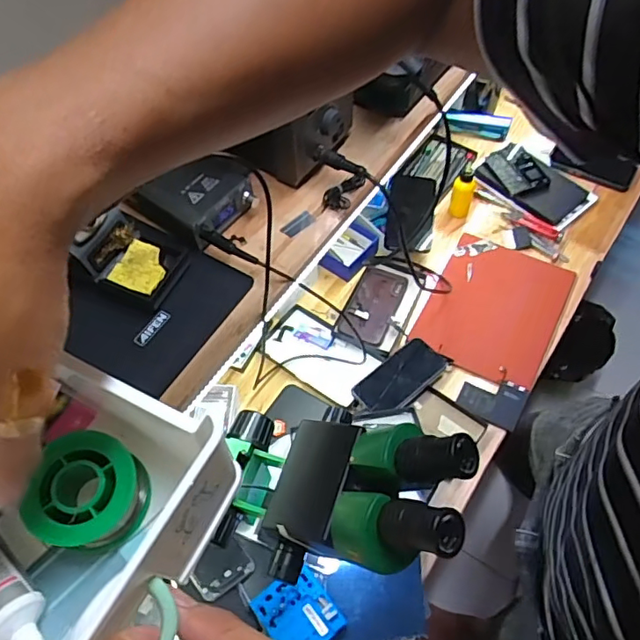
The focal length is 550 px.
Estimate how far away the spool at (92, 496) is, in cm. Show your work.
Edge pixels: (21, 498), (150, 498)
Real size ~ 6.4 cm
Apparent size = 150 - 21 = 129 px
Depth = focal length * real size / apparent size = 550 * 6.4 / 129 = 27.3 cm
